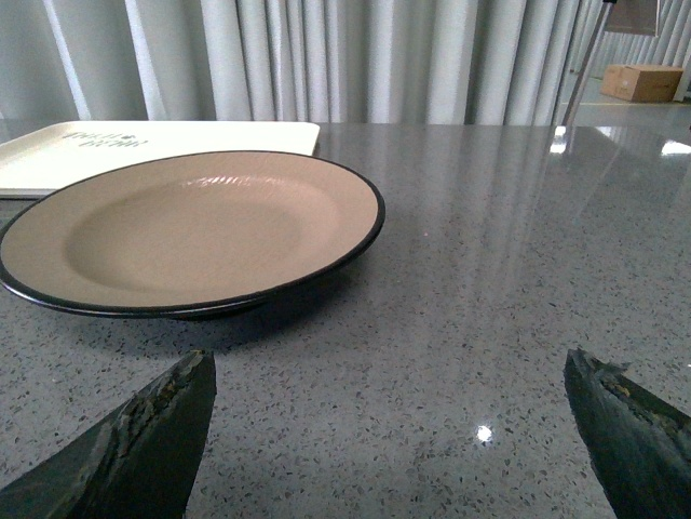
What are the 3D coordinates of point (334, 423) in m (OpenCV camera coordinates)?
(-0.005, 0.068, 0.185)

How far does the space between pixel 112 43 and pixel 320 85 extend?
324 mm

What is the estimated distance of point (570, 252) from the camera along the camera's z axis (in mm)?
320

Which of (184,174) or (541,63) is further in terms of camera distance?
(541,63)

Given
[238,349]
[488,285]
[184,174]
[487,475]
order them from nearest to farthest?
1. [487,475]
2. [238,349]
3. [488,285]
4. [184,174]

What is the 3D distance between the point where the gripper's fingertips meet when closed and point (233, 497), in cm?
9.8

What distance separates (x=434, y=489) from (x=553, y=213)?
0.300 meters

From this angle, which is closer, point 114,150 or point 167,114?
point 114,150

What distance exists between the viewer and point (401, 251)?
31.9cm

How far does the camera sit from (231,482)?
0.531 feet

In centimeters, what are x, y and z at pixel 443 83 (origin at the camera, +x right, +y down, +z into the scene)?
(15.1, -28.0, 66.2)

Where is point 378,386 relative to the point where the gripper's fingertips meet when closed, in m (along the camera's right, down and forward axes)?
(0.008, 0.035, 0.104)

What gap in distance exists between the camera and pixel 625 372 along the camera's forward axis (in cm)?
21.3

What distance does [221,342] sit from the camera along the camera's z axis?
0.230 metres

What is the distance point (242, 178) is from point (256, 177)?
0.012 m

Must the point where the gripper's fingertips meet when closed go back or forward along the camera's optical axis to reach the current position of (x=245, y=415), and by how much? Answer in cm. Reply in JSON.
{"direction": "forward", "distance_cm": 8.8}

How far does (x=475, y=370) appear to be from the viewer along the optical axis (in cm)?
21.4

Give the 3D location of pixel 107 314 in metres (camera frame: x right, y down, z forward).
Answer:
(-0.098, 0.020, 0.176)

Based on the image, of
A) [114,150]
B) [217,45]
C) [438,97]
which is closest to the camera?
[114,150]

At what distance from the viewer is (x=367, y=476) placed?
16.5cm

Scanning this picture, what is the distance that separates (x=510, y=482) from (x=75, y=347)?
0.719ft

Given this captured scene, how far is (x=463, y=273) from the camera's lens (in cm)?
29.4

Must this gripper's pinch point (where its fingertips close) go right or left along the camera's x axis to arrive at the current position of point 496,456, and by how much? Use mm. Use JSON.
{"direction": "right", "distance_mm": 53}

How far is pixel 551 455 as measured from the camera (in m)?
0.172

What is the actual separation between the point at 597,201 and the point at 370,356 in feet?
1.027

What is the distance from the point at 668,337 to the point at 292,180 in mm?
263

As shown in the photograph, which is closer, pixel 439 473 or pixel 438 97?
pixel 439 473
